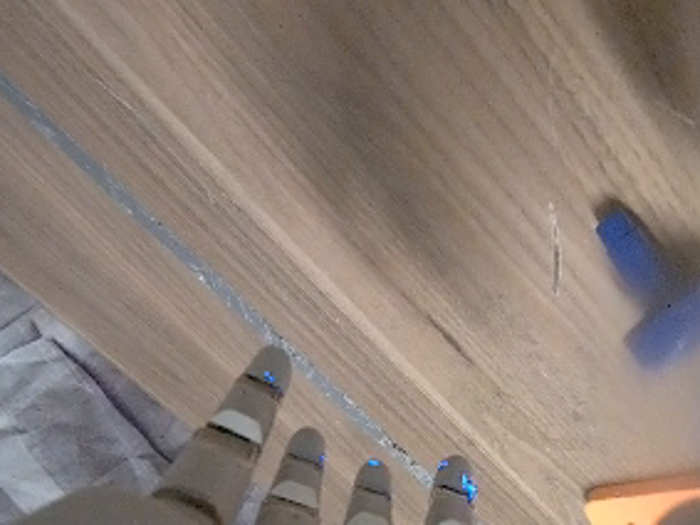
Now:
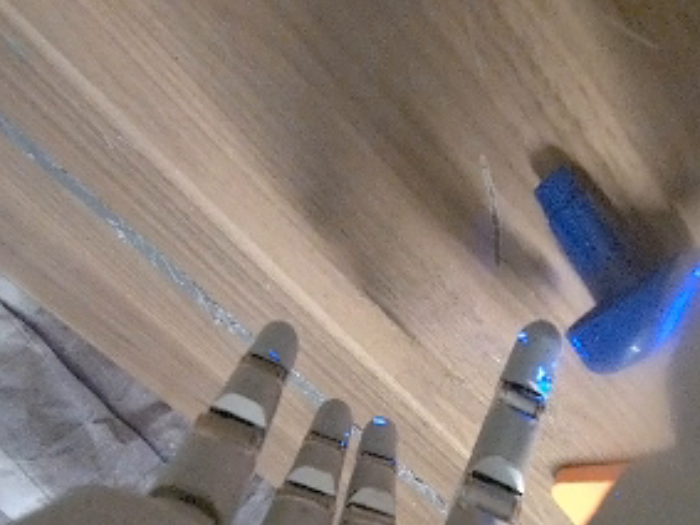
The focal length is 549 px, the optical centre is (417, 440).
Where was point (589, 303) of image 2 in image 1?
[636, 319]
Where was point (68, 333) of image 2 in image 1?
[117, 374]
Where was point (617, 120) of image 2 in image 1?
[662, 174]
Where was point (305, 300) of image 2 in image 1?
[372, 331]
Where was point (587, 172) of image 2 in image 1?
[637, 214]
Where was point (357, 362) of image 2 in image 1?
[412, 387]
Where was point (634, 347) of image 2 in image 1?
[682, 343]
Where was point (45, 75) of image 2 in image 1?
[166, 144]
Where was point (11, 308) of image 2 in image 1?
[67, 351]
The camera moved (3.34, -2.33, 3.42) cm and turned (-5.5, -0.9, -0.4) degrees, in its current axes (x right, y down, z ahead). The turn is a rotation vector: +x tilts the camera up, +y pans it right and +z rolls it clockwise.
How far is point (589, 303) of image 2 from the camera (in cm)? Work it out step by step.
Match in image 1: (636, 319)
Lens distortion: small, but non-square pixels can throw off triangulation
Estimated depth: about 17.9 cm
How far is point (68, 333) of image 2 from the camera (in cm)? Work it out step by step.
Match in image 1: (117, 374)
Lens distortion: small, but non-square pixels can throw off triangulation
Estimated depth: about 50.8 cm
